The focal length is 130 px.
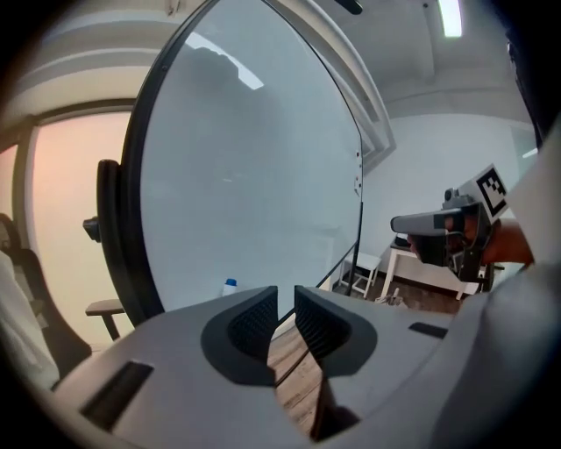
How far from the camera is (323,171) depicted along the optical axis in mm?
365

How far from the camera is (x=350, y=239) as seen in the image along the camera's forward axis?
2.485 ft

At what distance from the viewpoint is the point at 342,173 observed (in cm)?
51.3

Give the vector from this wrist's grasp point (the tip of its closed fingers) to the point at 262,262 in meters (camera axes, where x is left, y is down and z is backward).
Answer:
(0.042, 0.015, -0.111)

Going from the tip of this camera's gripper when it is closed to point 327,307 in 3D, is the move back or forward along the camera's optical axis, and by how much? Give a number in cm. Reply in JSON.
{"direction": "back", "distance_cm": 4.3}

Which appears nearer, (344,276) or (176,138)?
(176,138)

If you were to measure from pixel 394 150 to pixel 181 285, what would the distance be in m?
2.519

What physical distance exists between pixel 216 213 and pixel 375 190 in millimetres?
2280

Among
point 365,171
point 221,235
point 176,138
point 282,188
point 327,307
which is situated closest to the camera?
point 327,307

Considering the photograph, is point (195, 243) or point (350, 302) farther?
point (195, 243)

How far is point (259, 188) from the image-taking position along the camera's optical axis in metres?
0.198

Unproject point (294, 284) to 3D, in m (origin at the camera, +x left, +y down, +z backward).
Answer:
(-0.029, 0.153, -0.309)

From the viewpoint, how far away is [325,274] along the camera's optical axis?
47.9 centimetres

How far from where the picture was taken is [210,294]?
0.152 metres

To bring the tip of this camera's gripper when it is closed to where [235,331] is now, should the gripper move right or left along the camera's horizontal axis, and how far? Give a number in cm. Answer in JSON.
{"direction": "left", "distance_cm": 3.4}

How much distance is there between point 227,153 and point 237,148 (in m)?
0.018

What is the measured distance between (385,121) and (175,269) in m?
1.830

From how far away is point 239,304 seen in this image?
0.245 feet

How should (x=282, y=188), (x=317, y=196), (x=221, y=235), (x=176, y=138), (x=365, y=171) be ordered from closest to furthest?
(x=176, y=138) < (x=221, y=235) < (x=282, y=188) < (x=317, y=196) < (x=365, y=171)

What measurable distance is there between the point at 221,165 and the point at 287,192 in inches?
5.36

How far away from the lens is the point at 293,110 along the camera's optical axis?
0.764 feet

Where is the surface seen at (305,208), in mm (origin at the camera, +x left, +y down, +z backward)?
(-55, -35, -310)

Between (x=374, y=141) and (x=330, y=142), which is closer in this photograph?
(x=330, y=142)

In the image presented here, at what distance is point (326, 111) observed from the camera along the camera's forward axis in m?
0.360

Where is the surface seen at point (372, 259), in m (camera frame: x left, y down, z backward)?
(-1.205, 0.484, -1.532)

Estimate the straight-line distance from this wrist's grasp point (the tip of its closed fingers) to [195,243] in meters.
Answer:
0.114

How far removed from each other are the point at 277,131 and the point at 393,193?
7.047 ft
